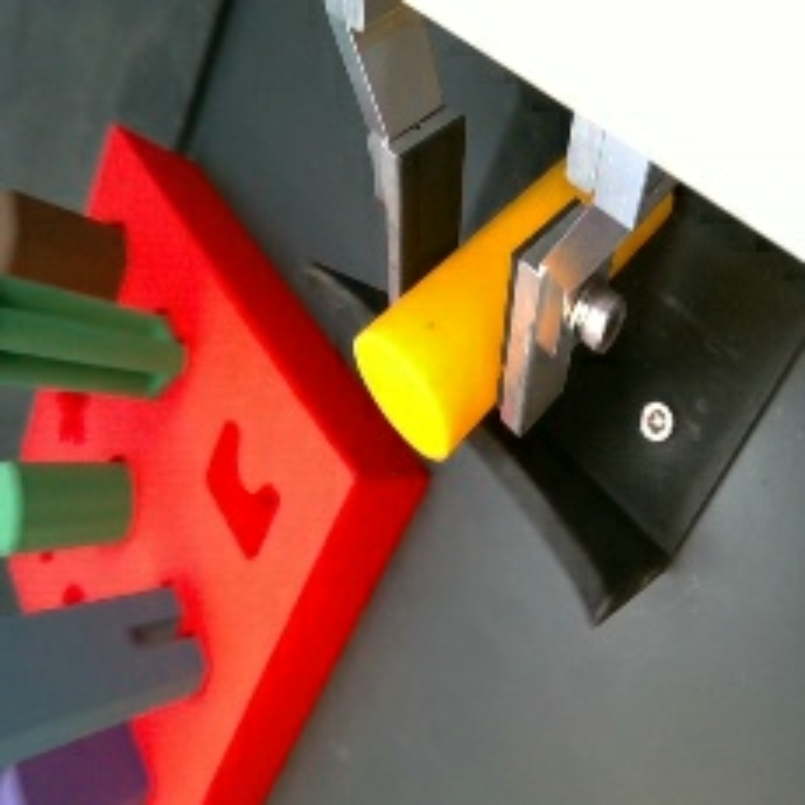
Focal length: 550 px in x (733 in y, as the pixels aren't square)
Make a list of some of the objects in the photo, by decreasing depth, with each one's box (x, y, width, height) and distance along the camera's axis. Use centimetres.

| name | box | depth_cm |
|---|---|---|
| green peg | [0, 462, 133, 94] | 24.4 |
| green peg | [0, 276, 186, 123] | 20.9 |

